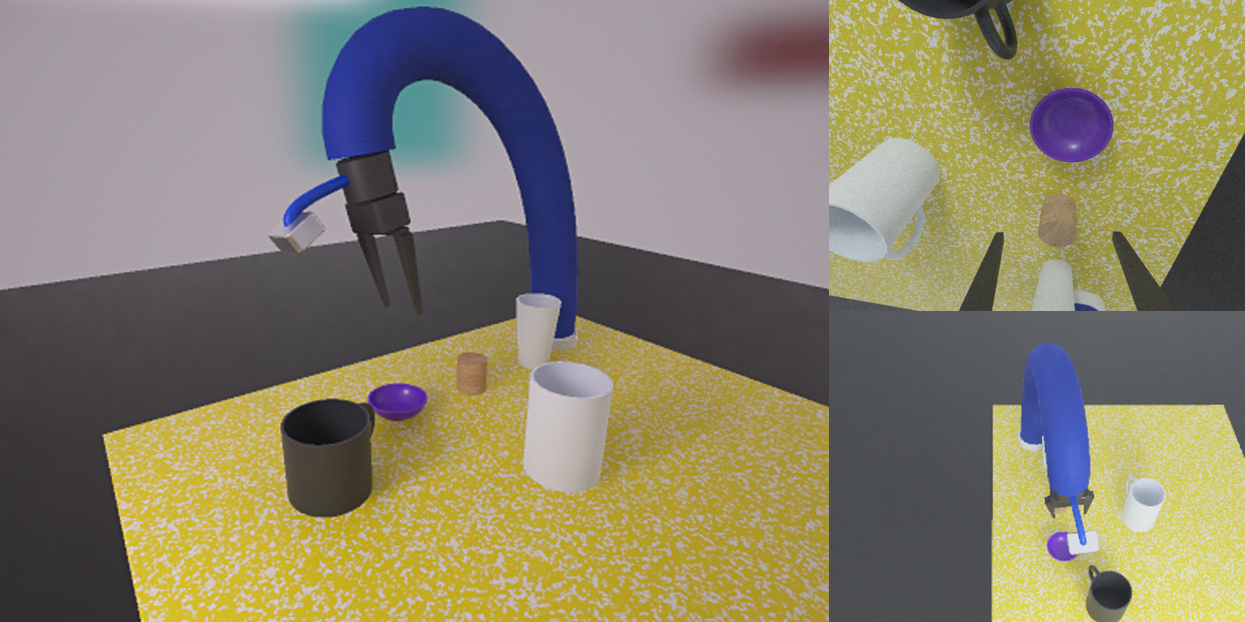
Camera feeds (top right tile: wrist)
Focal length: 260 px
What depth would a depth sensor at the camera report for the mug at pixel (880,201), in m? approx. 0.250 metres
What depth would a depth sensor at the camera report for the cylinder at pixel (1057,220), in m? approx. 0.295 metres
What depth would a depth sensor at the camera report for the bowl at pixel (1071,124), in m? approx. 0.274 metres
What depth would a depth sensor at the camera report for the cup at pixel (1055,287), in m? approx. 0.367 metres
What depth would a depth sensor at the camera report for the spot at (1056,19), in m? approx. 0.226 metres
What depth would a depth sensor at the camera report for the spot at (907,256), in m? approx. 0.465 metres
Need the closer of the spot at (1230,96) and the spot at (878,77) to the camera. the spot at (1230,96)
